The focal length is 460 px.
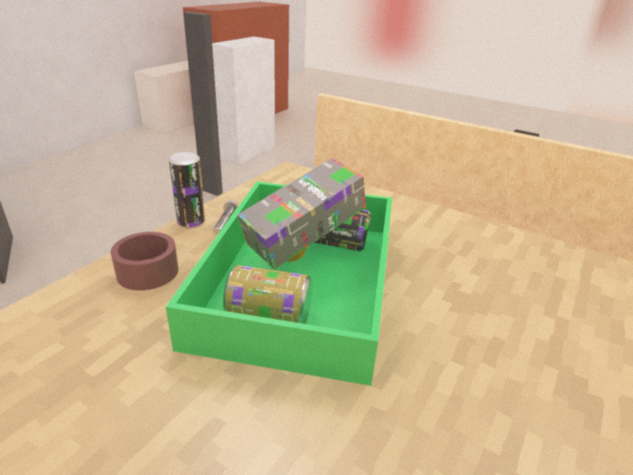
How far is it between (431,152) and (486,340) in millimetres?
593

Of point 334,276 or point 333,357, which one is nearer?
point 333,357

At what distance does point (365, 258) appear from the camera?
801 millimetres

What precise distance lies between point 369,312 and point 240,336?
0.679 feet

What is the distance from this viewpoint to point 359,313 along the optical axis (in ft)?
2.222

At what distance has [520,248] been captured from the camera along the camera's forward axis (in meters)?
0.856

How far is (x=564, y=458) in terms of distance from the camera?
494 mm

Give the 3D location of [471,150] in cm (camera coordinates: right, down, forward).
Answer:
(35.9, -20.1, 106.8)

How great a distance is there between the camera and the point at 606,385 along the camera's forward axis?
0.583m

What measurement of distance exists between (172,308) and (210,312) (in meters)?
0.047

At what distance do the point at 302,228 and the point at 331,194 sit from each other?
2.69 inches

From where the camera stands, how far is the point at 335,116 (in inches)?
48.13

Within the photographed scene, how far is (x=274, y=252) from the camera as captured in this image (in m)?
0.676

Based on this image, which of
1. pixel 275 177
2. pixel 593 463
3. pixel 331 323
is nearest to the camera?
pixel 593 463

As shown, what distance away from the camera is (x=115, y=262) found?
68.9 cm

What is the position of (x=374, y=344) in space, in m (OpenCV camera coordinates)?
(0.067, 0.124, 0.531)

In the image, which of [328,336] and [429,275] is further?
[429,275]
